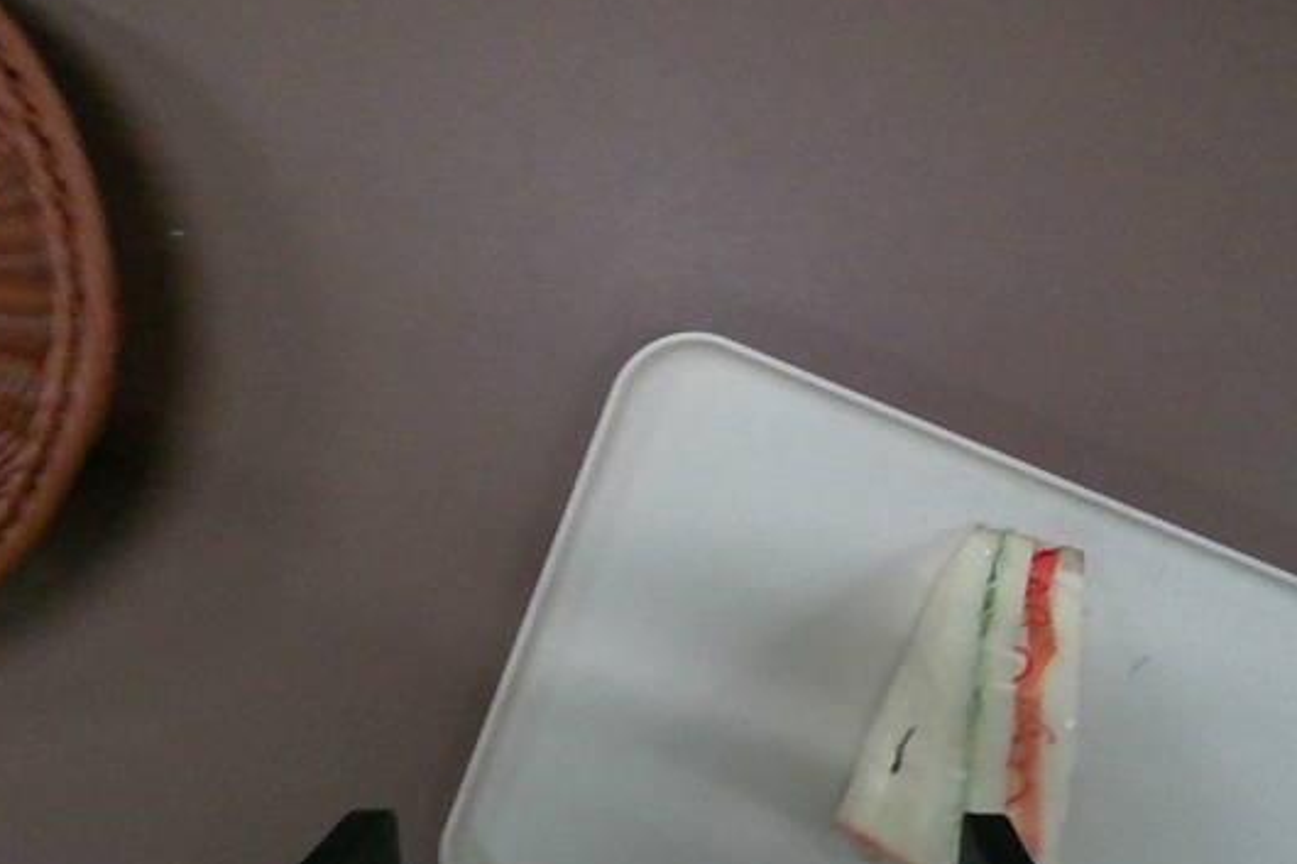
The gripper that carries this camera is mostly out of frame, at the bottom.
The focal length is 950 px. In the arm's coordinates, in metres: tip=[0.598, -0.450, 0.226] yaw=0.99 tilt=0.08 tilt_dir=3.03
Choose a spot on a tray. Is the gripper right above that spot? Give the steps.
Tray: at (706, 632)
Where the gripper would land: (746, 601)
Gap right in the image ~ -0.016 m
Gap up in the image ~ -0.013 m
Image right, in the arm's axes = (cos(yaw), sin(yaw)) = (cos(0.99), sin(0.99)) = (0.549, 0.836)
Image up, in the arm's axes = (-sin(yaw), cos(yaw)) = (-0.836, 0.549)
Move = gap right * image right + gap up * image up = -0.016 * (0.549, 0.836) + (-0.013) * (-0.836, 0.549) = (0.002, -0.021) m
Target = tip + move = (0.598, -0.450) + (0.002, -0.021) = (0.600, -0.471) m
Distance to move = sqrt(0.002**2 + (-0.021)**2) = 0.021 m
Lined up (within 0.02 m)? 0.021 >= 0.02, so no
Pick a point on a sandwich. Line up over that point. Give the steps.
Sandwich: at (984, 693)
Where the gripper would land: (746, 601)
Gap right in the image ~ 0.097 m
Gap up in the image ~ -0.039 m
Image right, in the arm's axes = (cos(yaw), sin(yaw)) = (cos(0.99), sin(0.99)) = (0.549, 0.836)
Image up, in the arm's axes = (-sin(yaw), cos(yaw)) = (-0.836, 0.549)
Move = gap right * image right + gap up * image up = 0.097 * (0.549, 0.836) + (-0.039) * (-0.836, 0.549) = (0.086, 0.060) m
Target = tip + move = (0.598, -0.450) + (0.086, 0.060) = (0.684, -0.390) m
Distance to move = sqrt(0.086**2 + 0.060**2) = 0.105 m
Lined up before the move (within 0.02 m)? 0.105 >= 0.02, so no
